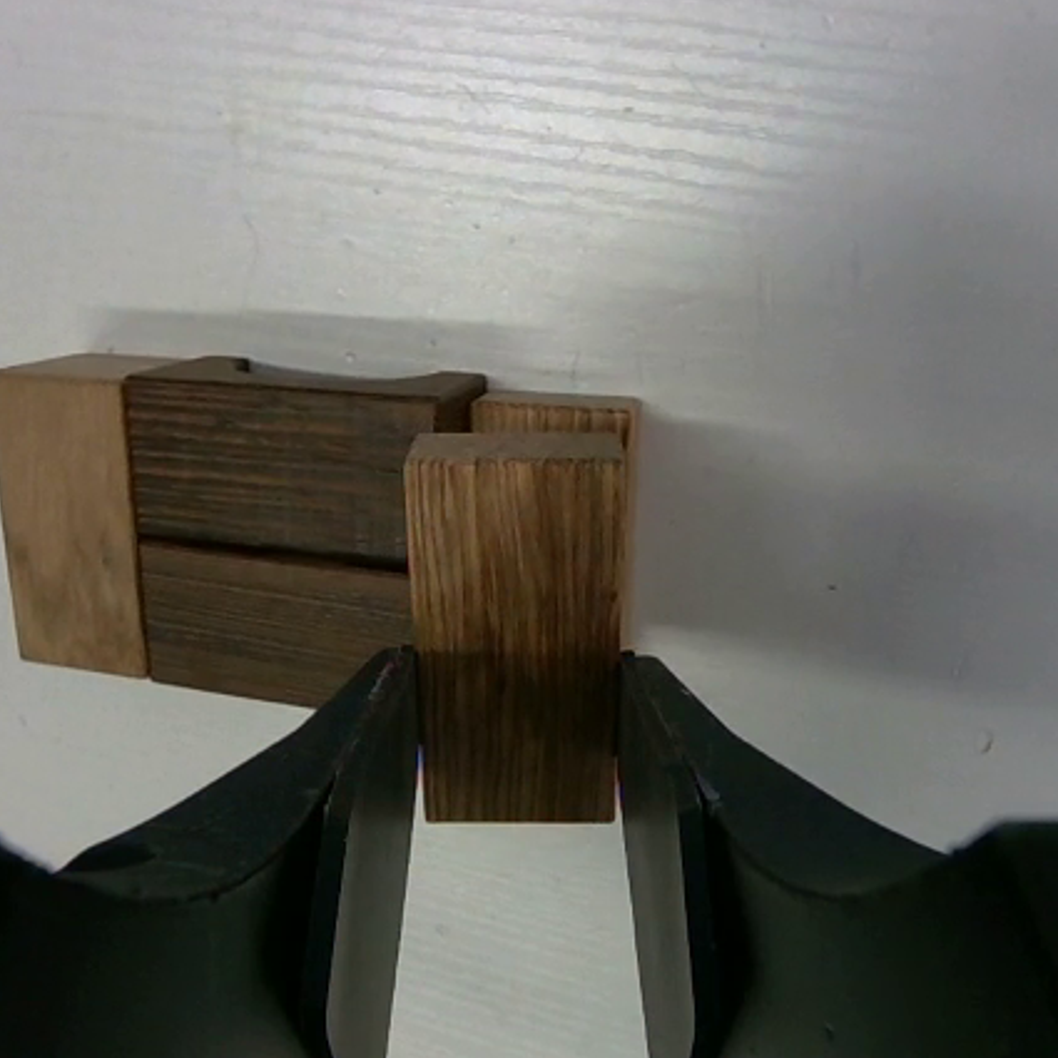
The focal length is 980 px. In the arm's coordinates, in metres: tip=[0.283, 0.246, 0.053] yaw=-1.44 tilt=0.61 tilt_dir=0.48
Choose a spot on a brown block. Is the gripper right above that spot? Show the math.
Brown block: at (516, 598)
Spot straight below the gripper: (516, 675)
Error right in the picture ≈ 0.001 m
Error up in the picture ≈ 0.014 m
Picture right, in the arm's axes = (cos(yaw), sin(yaw)) = (cos(-1.44), sin(-1.44)) = (0.130, -0.991)
Picture up, in the arm's axes = (-sin(yaw), cos(yaw)) = (0.991, 0.130)
Move = error right × picture right + error up × picture up = 0.001 × (0.130, -0.991) + 0.014 × (0.991, 0.130) = (0.014, 0.001) m
Target = tip + move = (0.283, 0.246) + (0.014, 0.001) = (0.297, 0.247) m
Distance to move = √(0.014² + 0.001²) = 0.014 m
Lined up (within 0.02 m)? 0.014 < 0.02, so yes
